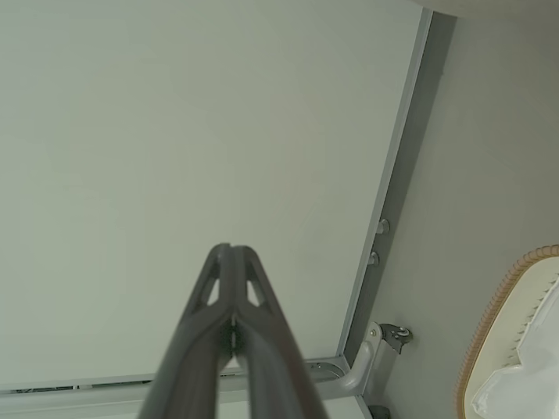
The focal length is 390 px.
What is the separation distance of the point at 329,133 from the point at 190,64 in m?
0.278

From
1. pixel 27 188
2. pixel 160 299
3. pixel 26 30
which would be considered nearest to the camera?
pixel 26 30

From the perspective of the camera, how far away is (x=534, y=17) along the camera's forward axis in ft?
0.934

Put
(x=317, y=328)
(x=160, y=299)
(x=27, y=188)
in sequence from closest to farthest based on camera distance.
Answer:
(x=27, y=188)
(x=160, y=299)
(x=317, y=328)

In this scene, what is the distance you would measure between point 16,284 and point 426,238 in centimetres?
83.6

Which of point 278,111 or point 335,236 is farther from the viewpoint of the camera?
point 335,236

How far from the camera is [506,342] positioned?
47.3 centimetres

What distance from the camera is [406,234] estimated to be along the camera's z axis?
2.846 feet

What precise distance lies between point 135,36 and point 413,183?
60.1cm

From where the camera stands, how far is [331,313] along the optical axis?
967mm

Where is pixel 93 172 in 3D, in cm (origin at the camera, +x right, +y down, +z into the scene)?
(-33.5, -6.8, 65.7)

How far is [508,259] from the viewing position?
0.620 m

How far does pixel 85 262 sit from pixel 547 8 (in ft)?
2.513

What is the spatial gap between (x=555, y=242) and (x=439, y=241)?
0.230 m

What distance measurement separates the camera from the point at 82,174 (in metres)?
0.654

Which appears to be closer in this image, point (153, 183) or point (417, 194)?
point (153, 183)

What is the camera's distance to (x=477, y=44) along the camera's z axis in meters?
0.672

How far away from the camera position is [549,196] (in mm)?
557

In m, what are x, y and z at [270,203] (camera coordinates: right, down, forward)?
(-0.018, -0.011, 0.777)

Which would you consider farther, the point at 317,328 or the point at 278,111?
the point at 317,328

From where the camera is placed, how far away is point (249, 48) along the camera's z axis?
0.632m

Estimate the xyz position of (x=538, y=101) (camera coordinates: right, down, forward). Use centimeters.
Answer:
(34.4, -14.5, 57.0)

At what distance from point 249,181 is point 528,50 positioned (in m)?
0.459
